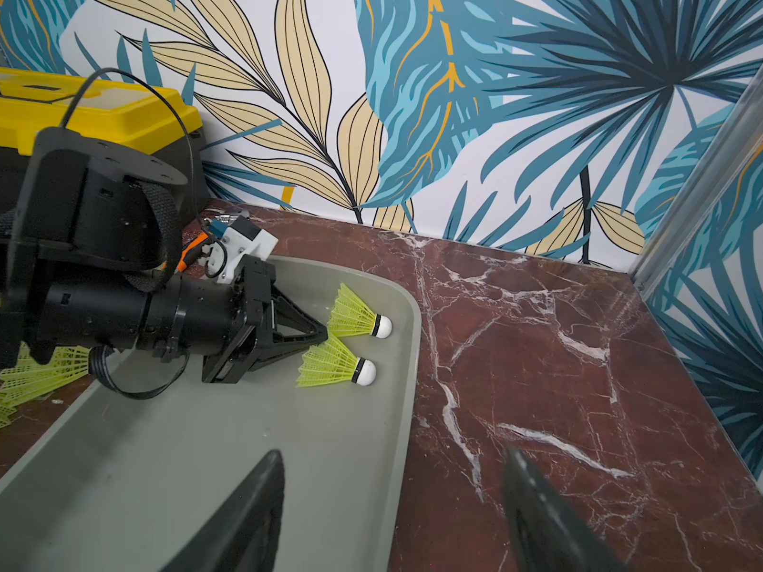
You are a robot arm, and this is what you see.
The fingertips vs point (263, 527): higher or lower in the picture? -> higher
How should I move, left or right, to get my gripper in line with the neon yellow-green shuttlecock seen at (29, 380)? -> left
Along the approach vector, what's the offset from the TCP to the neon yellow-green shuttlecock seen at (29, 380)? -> 16.1 centimetres
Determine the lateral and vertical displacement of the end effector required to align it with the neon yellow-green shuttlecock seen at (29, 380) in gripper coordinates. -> left by 33.6 centimetres, then down by 11.9 centimetres
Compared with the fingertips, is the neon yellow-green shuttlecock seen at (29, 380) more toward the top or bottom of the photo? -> top
